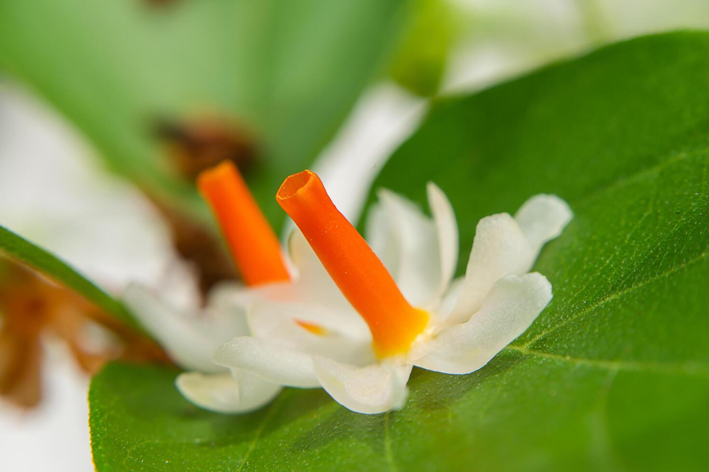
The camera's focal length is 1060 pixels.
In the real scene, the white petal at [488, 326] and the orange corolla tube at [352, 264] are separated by 1 cm, point to point.
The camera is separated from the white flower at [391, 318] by 6 cm.
